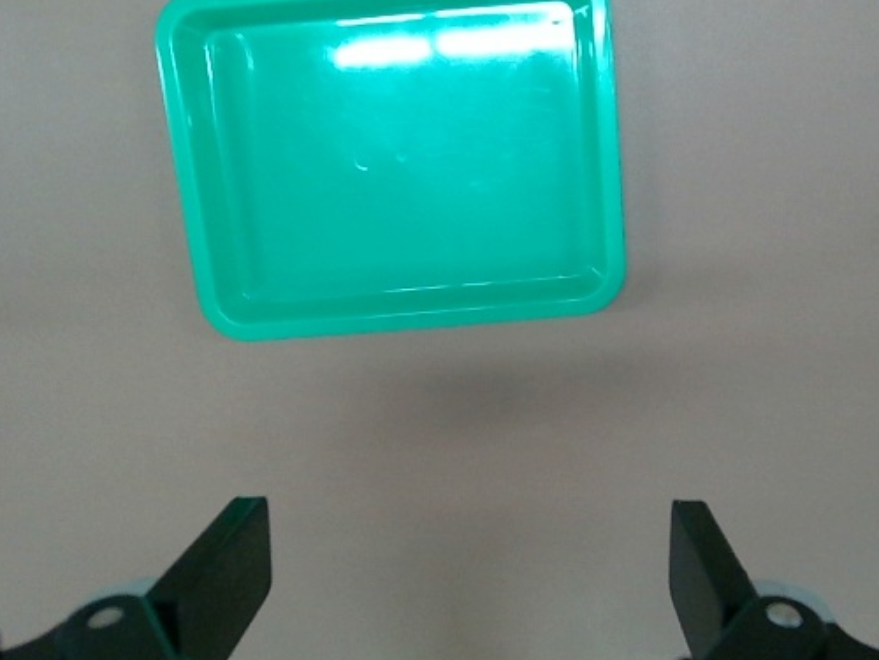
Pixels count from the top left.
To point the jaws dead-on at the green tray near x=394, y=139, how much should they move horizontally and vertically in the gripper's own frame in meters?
Left by 0.084 m, then up by 0.121 m

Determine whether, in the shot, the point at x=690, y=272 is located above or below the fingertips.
Above

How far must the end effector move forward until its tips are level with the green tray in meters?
0.378 m

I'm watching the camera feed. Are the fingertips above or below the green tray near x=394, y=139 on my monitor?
Below

